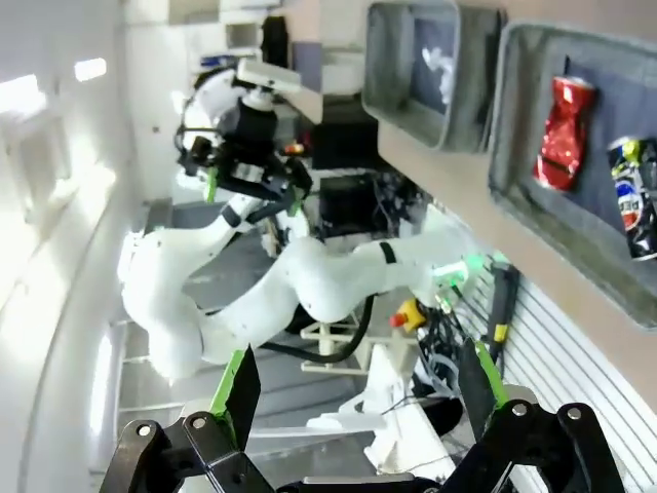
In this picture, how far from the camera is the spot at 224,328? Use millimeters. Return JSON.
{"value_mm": 743}

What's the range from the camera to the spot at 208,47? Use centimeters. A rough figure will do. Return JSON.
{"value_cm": 511}

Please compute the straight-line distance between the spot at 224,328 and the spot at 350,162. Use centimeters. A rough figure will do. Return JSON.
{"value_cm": 130}

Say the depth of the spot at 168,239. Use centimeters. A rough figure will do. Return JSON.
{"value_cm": 62}

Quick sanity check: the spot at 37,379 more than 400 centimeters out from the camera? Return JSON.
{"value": false}

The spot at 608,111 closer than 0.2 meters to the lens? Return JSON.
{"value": false}

